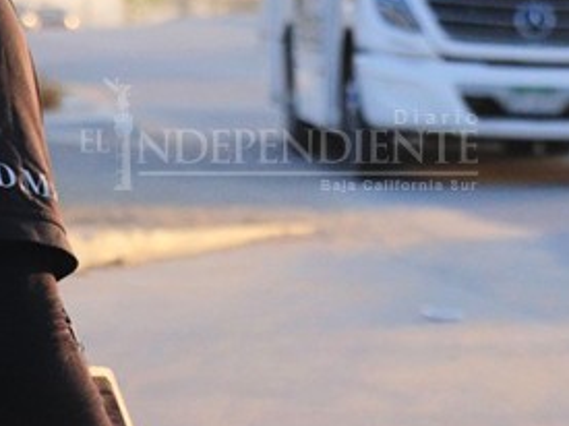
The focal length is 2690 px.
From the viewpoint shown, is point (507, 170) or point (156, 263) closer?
point (156, 263)

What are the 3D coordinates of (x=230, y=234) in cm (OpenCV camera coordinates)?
(-27, 11, 1350)

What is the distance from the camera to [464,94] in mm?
17283

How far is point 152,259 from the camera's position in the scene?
41.4 feet

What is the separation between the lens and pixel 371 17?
17.5m

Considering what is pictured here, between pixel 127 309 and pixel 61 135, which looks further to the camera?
pixel 61 135

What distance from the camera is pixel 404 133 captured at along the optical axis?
63.1 feet

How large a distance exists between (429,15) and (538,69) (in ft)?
2.59

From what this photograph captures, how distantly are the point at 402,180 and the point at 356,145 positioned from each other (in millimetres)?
594

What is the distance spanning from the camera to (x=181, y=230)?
537 inches

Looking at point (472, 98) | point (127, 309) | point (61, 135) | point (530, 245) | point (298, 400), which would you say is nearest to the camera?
point (298, 400)

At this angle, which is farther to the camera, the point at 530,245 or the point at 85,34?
the point at 85,34

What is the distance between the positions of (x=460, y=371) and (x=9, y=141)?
6.80m

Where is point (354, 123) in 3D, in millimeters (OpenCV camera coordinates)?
(469, -600, 17944)

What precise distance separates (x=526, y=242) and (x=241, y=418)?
18.0ft

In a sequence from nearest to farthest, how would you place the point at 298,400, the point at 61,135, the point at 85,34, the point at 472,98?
the point at 298,400, the point at 472,98, the point at 61,135, the point at 85,34

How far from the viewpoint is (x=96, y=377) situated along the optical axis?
2.61 metres

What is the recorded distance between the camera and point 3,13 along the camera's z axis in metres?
2.36

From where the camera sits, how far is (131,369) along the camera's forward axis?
9.06 metres

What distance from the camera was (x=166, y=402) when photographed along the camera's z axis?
839 cm

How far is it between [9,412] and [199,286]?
9156mm

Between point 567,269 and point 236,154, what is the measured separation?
8.81 m

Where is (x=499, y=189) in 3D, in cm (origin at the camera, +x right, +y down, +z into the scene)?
(137, -15, 1713)
